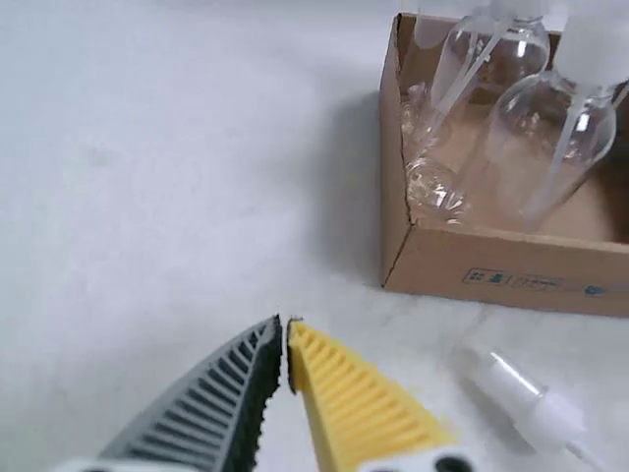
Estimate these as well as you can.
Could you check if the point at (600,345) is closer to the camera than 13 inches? Yes
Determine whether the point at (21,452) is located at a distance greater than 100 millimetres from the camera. Yes
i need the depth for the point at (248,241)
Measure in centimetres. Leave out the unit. 27.9
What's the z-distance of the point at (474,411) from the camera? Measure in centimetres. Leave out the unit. 23.3
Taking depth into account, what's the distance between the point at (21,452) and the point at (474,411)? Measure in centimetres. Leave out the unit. 22.4
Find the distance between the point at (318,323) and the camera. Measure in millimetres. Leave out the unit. 253
